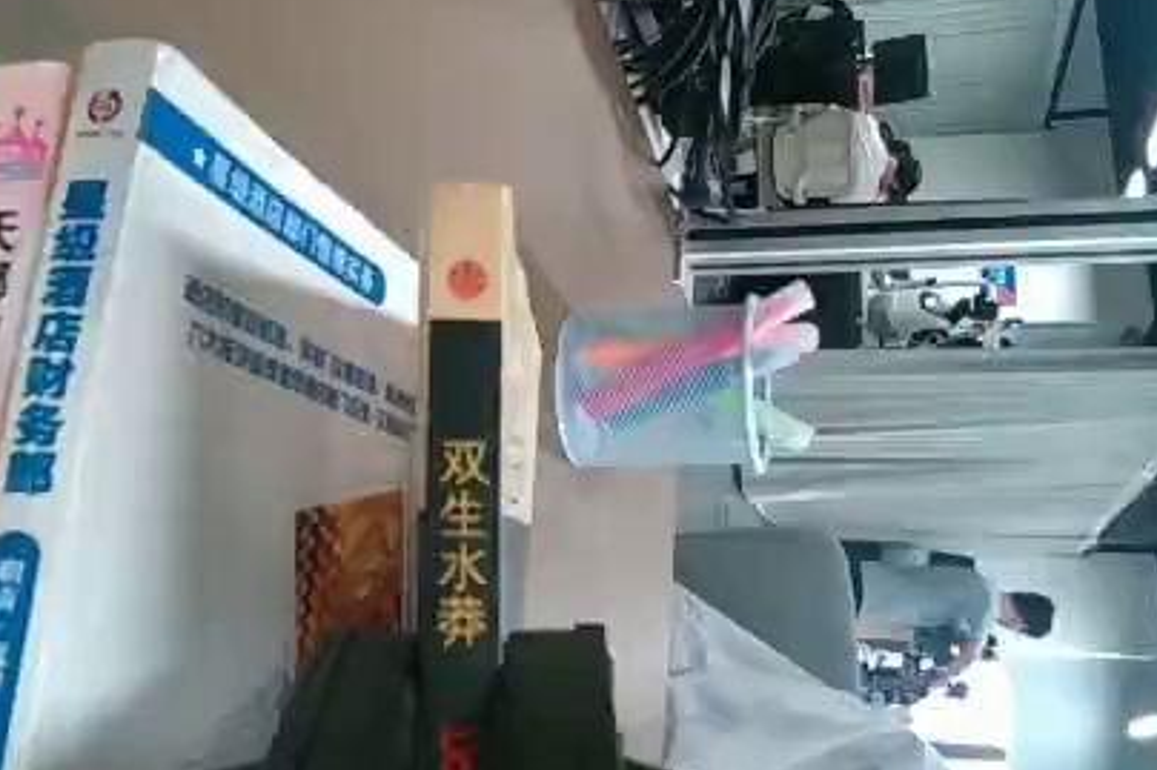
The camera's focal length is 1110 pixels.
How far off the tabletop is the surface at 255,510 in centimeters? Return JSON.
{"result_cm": 4.6}
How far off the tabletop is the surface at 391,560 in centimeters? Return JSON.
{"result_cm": 4.6}
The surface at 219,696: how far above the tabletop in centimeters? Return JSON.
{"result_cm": 4.5}
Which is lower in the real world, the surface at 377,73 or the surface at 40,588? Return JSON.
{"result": "surface at 377,73"}
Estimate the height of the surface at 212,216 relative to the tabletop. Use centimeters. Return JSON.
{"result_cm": 4.7}
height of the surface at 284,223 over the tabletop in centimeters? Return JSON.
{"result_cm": 4.6}
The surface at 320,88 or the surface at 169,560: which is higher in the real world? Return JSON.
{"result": "surface at 169,560"}
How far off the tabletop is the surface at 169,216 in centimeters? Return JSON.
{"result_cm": 4.7}
